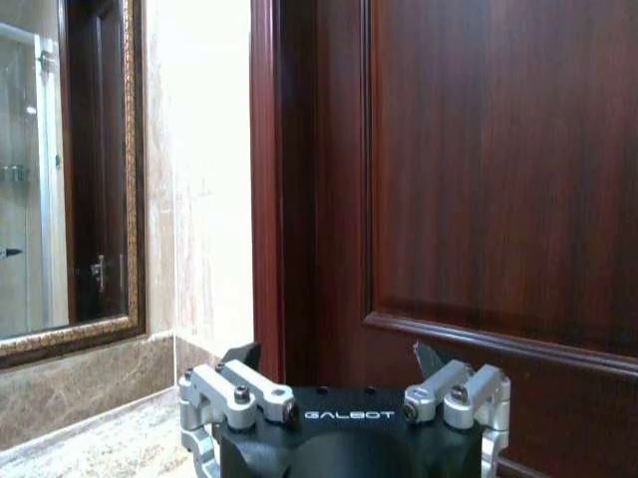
- Range to pixel (366,112), in cm? No need to be exact.
- 63 cm
- ok so pixel (343,171) and pixel (44,198), which one is further away from the camera in this shot
- pixel (44,198)
- Work out how much farther pixel (141,337) lies from the camera than pixel (275,396) does. [cm] No need to be exact.
- 72 cm
- Let me know the depth of pixel (207,324). [cm] No need to be exact.
- 82 cm
